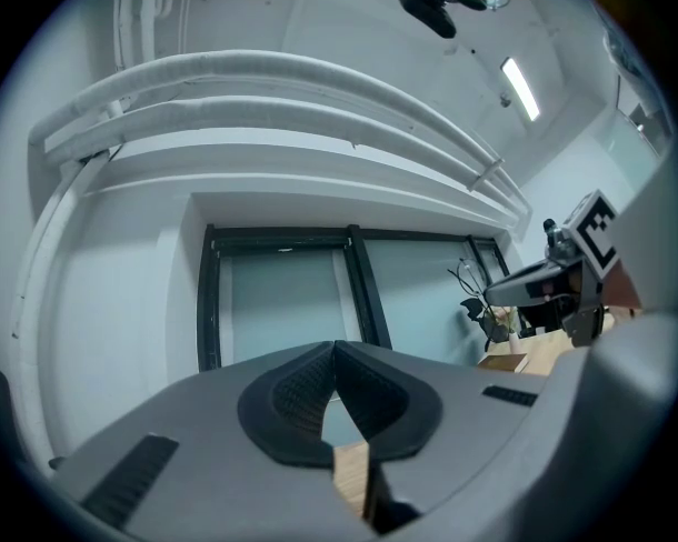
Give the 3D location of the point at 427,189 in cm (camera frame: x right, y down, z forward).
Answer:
(73.8, -67.4, 121.5)

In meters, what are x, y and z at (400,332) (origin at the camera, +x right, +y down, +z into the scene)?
(0.408, 0.410, 1.044)

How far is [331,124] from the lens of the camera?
63.0cm

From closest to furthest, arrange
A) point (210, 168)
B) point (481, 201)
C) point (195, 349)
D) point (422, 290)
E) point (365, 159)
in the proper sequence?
1. point (195, 349)
2. point (210, 168)
3. point (365, 159)
4. point (422, 290)
5. point (481, 201)

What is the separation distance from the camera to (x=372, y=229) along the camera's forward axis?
125.2 cm

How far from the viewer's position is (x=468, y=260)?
169.9cm

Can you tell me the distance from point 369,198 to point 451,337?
4.133ft

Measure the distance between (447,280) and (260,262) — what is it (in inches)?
61.12

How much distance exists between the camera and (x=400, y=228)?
1327mm

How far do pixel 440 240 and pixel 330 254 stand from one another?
1236mm

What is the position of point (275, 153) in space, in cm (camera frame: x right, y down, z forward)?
(-33.4, -61.5, 73.2)

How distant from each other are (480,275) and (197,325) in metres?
2.585

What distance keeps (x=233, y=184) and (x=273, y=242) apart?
0.375 m

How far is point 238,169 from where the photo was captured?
71.9 centimetres

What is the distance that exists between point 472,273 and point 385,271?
4.225 feet

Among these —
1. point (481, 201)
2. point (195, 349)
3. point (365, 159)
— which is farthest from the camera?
point (481, 201)

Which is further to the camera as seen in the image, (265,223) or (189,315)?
(265,223)

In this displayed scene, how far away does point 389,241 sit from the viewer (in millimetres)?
1324

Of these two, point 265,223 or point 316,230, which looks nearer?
point 265,223

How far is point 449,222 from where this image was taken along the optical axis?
4.529ft

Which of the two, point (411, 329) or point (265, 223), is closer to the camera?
point (265, 223)

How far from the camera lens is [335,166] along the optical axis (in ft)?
2.917

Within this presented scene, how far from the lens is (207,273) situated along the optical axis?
0.715 meters
